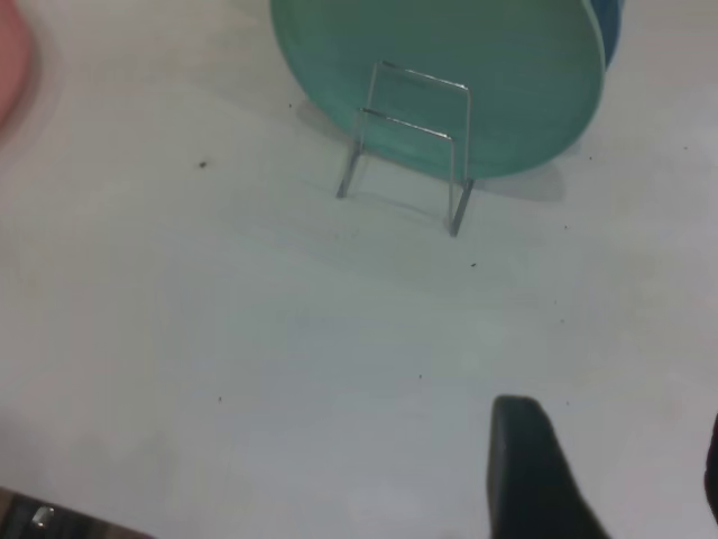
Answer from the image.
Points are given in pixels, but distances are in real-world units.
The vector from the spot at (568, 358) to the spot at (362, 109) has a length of 21.2 centimeters.
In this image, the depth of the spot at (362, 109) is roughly 46.4 centimeters.
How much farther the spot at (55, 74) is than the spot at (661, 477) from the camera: 12.6 centimeters.
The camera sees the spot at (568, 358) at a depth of 43.3 centimeters.
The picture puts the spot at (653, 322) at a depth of 44.2 centimeters.
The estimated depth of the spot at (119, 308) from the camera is 45.3 centimeters.
